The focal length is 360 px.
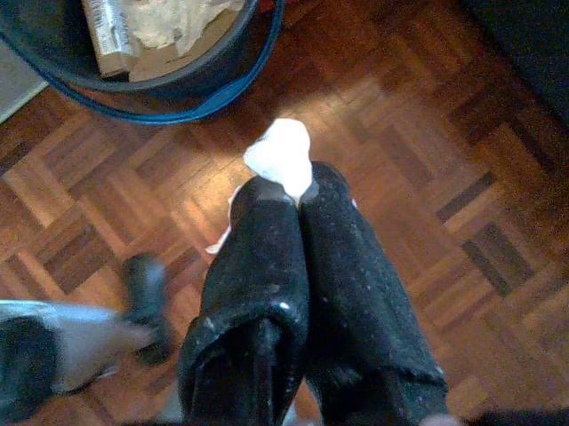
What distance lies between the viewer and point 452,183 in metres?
0.617

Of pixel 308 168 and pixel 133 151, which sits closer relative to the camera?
pixel 308 168

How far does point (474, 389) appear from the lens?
2.060ft

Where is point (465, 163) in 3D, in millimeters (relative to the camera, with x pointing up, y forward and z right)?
(82, 613, 311)

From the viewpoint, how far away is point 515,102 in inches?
23.67

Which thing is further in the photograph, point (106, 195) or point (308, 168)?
point (106, 195)

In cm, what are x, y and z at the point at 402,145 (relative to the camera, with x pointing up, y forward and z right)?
(11.4, 61.7, 20.3)

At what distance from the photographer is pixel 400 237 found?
2.066 feet

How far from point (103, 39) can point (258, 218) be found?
1.662ft

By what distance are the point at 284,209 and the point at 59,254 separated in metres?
0.720

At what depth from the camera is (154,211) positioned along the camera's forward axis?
64.0 centimetres

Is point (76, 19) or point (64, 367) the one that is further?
point (76, 19)

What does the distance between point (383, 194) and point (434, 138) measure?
0.129 meters

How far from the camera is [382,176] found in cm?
62.4

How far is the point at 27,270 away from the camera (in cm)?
65.5

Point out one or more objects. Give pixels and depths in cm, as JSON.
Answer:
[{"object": "white tissue", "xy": [280, 155], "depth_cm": 7.1}]

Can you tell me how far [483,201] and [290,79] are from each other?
0.394m

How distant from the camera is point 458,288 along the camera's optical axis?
2.057ft
